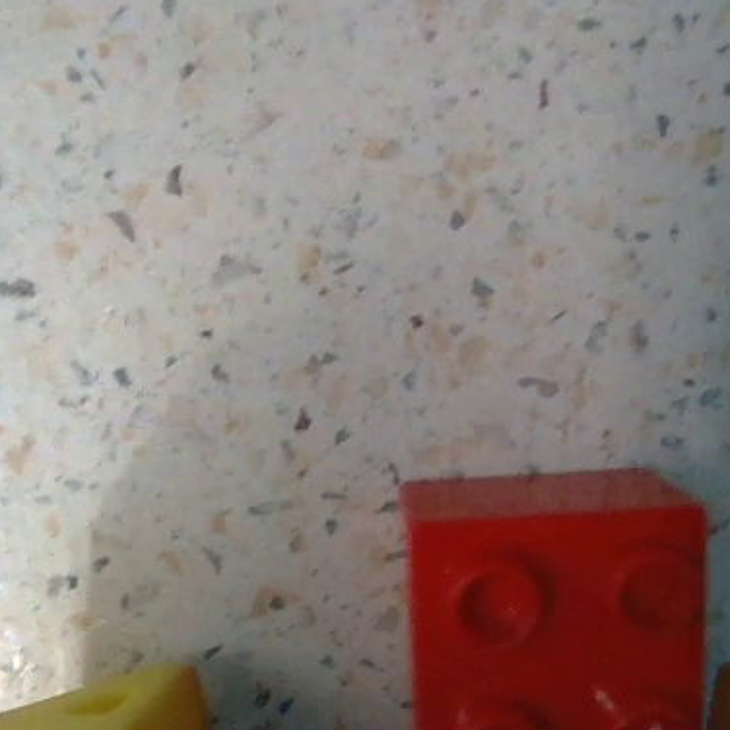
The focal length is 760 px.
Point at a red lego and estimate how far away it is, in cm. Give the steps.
Position in the image: (556, 583)
Edge pixels: (414, 674), (703, 674)
Size in pixels = 703 - 414 = 289 px
Physical size: about 3.1 cm
Distance from the camera = focal length * physical size / size in pixels = 760 * 3.1 / 289 = 8.2 cm
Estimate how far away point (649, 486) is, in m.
0.09
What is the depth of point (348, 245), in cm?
8.9
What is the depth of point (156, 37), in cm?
8.3
